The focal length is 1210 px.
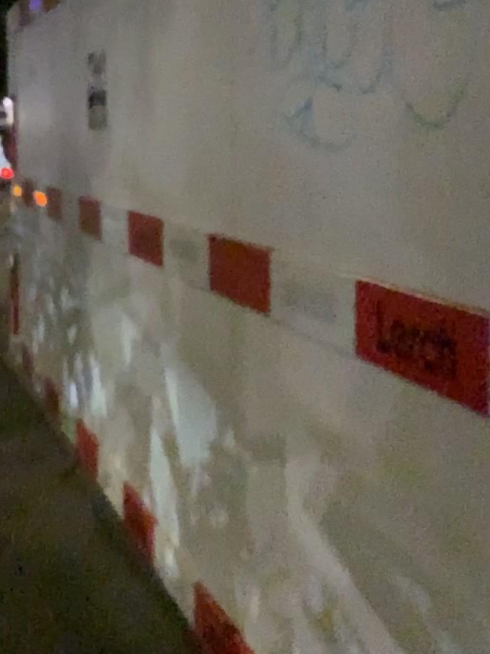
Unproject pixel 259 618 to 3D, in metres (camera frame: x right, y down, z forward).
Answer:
(0.03, 0.69, 2.94)

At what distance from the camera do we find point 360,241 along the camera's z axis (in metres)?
2.23

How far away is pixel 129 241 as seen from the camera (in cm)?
412

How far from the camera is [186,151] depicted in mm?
3406

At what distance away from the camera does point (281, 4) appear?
2.56 meters

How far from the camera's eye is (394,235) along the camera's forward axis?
2.09 meters

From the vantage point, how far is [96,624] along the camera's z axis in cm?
344

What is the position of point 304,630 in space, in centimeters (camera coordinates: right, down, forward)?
(13, 64, 262)

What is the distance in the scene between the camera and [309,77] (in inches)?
95.7

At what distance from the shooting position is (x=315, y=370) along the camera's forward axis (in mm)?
2489

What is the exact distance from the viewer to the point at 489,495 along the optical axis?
5.88 feet

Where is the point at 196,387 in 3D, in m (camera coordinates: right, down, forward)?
(-0.13, 0.17, 3.41)
